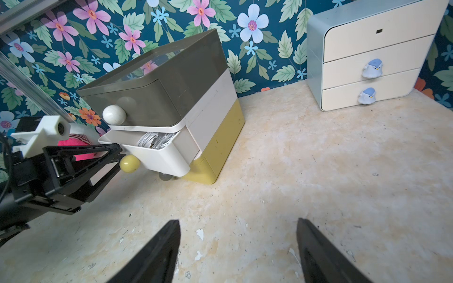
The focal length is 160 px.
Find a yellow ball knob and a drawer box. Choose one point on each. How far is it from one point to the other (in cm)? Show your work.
Yellow ball knob: at (129, 163), depth ≈ 26.6 cm
Drawer box: at (403, 56), depth ≈ 29.2 cm
Difference in the image plane ≈ 52.0 cm
Depth difference = 29.2 − 26.6 = 2.6 cm
Total distance = √(difference in the image plane² + depth difference²) = √(52.0² + 2.6²) = 52.1 cm
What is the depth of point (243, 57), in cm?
51.0
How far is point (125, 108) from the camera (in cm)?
24.4
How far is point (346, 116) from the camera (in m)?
0.345
